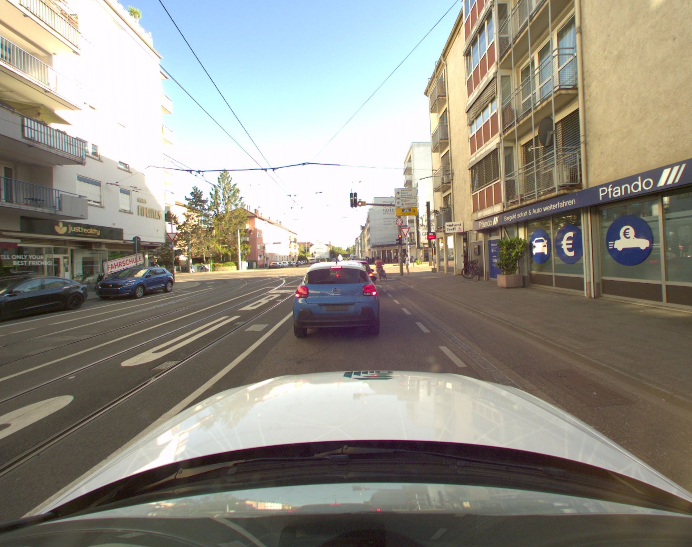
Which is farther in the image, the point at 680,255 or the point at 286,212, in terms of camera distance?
the point at 286,212

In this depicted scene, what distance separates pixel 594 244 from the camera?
7683mm

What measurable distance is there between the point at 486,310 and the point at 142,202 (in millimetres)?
24258

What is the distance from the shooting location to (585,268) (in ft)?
26.1

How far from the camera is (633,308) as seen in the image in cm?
623

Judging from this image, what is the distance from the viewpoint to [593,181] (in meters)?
7.53

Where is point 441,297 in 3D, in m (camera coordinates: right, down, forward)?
(3.45, 0.82, 10.72)

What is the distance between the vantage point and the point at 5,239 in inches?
519

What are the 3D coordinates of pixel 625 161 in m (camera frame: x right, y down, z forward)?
(6.62, -2.60, 6.60)

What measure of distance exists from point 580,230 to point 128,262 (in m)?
27.2

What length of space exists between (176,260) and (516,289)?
66.7m

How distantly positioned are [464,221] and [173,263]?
2428 inches

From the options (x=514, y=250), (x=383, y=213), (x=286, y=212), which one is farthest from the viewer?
(x=383, y=213)

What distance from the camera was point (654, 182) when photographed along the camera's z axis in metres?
5.54

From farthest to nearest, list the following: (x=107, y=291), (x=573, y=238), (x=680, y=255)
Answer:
(x=107, y=291), (x=573, y=238), (x=680, y=255)

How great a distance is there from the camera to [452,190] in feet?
60.0

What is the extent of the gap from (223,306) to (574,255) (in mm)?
11364

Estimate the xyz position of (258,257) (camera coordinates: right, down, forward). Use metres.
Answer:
(-20.23, -3.86, 71.99)

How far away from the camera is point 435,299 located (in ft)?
34.5

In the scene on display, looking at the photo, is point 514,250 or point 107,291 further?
point 107,291

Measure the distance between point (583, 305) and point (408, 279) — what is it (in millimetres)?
11746

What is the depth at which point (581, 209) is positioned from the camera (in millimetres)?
7897
